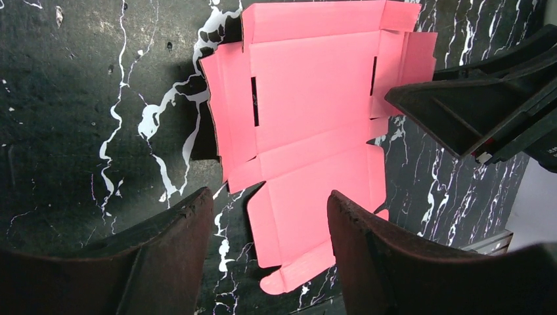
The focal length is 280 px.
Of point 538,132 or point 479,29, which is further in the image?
point 479,29

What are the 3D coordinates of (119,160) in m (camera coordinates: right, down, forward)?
(-0.089, 0.000, 0.162)

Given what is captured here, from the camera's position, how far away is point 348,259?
0.351ft

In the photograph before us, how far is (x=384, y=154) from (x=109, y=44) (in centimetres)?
26.3

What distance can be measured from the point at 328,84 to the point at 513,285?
0.675 ft

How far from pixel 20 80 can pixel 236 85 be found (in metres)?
0.109

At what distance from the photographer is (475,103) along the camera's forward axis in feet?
0.689

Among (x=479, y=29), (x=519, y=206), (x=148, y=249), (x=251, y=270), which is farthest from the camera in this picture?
(x=519, y=206)

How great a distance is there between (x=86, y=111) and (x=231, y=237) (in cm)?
13.1

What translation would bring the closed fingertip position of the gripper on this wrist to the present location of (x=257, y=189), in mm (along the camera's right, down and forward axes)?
(-10, 5, 72)

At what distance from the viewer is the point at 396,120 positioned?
11.76 inches

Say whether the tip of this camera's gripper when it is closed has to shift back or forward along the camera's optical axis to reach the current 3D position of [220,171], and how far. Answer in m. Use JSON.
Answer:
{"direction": "forward", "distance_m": 0.051}

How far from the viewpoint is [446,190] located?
16.22 inches

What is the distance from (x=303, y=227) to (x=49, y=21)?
220mm

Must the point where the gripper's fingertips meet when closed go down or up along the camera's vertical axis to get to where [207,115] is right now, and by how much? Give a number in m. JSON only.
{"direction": "up", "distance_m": 0.047}

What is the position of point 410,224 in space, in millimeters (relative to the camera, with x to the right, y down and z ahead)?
(184, 86, 378)

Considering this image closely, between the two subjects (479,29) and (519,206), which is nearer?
(479,29)

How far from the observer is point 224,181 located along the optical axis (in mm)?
202

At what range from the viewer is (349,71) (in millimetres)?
235

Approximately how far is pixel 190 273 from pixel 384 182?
9.95 inches

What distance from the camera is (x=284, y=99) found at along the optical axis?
20.9 centimetres

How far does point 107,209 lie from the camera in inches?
6.53

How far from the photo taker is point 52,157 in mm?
145

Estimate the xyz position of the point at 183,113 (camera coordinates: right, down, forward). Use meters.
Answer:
(-0.056, -0.029, 0.176)

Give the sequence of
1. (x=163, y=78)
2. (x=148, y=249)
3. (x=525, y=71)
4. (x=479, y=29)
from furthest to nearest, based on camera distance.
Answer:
(x=479, y=29)
(x=525, y=71)
(x=163, y=78)
(x=148, y=249)

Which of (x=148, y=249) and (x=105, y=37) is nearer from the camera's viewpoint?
(x=148, y=249)

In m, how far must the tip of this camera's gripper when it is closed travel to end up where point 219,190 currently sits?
0.066
